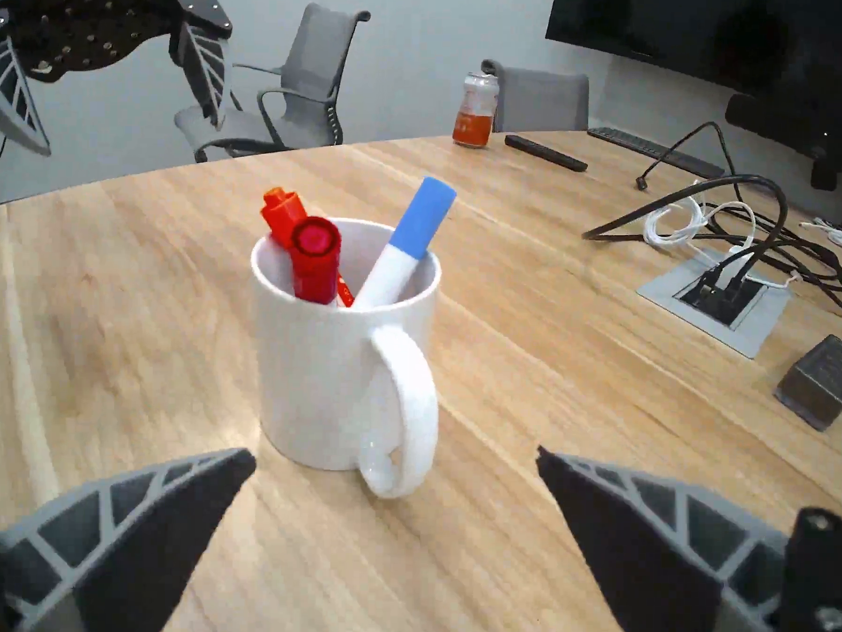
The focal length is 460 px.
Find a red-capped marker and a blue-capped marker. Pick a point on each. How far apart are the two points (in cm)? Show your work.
Red-capped marker: pixel (316, 237), depth ~ 16.3 cm
Blue-capped marker: pixel (424, 214), depth ~ 20.1 cm
Offset across the image ~ 4.5 cm
Depth offset = 20.1 - 16.3 = 3.8 cm
Total distance = sqrt(offset across the image**2 + depth offset**2) = sqrt(4.5**2 + 3.8**2) = 5.9 cm
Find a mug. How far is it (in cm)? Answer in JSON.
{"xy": [345, 376], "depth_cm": 18.1}
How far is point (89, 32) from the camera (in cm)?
22.3
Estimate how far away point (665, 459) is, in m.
0.255
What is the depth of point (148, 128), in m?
1.918
